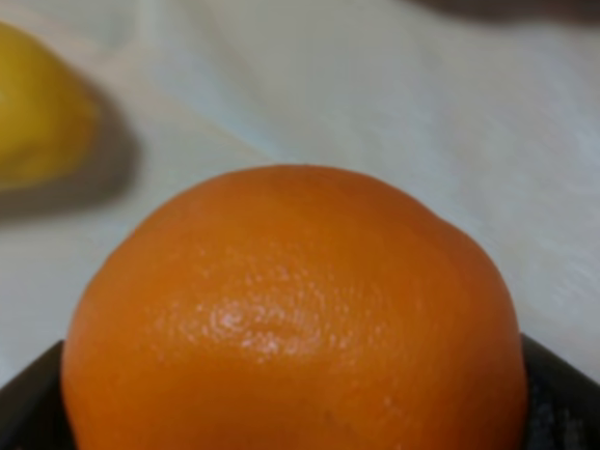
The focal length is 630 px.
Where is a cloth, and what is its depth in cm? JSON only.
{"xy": [224, 71], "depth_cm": 24.3}
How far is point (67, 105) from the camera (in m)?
0.21
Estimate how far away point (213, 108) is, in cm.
24.5
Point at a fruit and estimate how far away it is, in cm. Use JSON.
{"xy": [15, 114], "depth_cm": 19.3}
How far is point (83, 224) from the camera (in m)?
0.25
